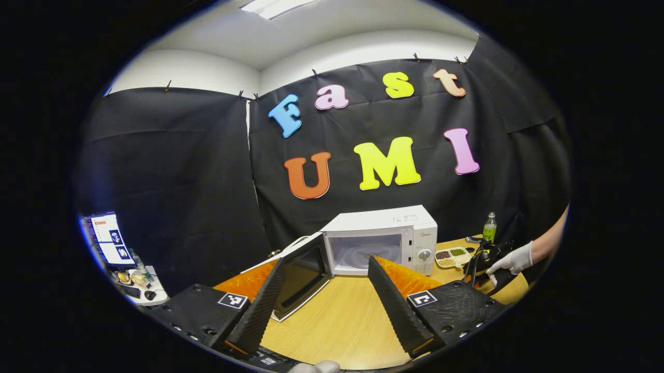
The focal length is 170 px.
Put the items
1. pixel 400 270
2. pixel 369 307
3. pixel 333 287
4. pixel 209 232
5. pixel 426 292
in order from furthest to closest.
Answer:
pixel 209 232, pixel 333 287, pixel 369 307, pixel 400 270, pixel 426 292

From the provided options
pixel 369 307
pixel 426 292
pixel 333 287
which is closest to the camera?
pixel 426 292

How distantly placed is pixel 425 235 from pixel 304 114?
0.978 m

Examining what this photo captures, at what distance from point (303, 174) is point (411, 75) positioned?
1.005 m

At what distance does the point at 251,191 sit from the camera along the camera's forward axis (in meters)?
1.022

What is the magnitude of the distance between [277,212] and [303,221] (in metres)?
0.188

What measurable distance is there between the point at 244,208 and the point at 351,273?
0.785 metres

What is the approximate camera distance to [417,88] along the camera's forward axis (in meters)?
0.711

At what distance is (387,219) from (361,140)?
0.532 m

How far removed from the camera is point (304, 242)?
0.484 metres

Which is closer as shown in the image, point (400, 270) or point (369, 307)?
point (400, 270)

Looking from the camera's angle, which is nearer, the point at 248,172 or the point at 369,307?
the point at 369,307

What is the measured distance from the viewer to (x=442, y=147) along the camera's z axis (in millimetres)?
709

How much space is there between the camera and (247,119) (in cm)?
107.5

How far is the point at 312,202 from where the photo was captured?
37.57 inches

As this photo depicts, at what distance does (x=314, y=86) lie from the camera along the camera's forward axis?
90.7 centimetres

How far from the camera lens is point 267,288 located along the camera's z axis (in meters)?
0.090

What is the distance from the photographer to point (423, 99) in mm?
715

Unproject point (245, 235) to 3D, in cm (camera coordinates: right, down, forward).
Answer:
(-54.7, 34.1, 93.1)

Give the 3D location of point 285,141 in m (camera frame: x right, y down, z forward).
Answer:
(-0.288, -0.351, 0.993)

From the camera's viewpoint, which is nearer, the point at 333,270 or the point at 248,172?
the point at 333,270

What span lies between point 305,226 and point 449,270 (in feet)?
2.648

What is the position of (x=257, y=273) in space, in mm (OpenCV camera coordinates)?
(-57, 76, 106)
